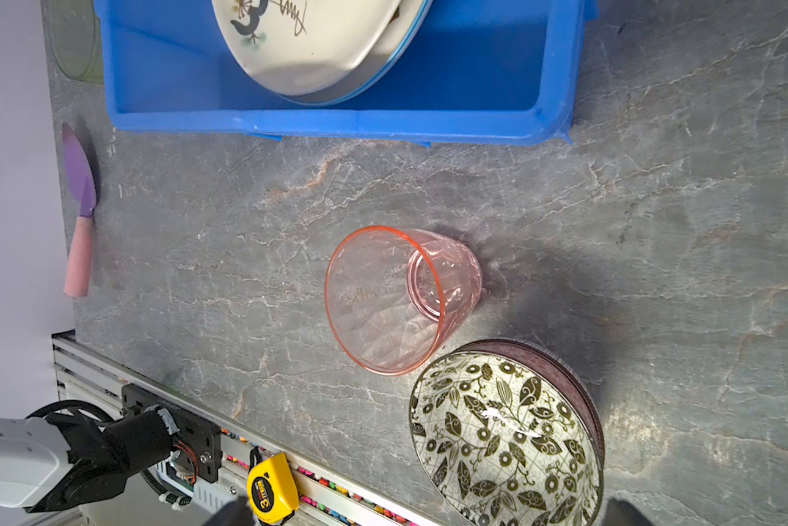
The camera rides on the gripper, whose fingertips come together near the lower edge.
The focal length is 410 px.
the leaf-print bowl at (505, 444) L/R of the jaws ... Right.
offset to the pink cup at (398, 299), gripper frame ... 1.8 cm left, 6.6 cm down, 22.7 cm forward.
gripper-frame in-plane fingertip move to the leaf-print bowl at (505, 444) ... 5.7 cm right, 12.9 cm down.
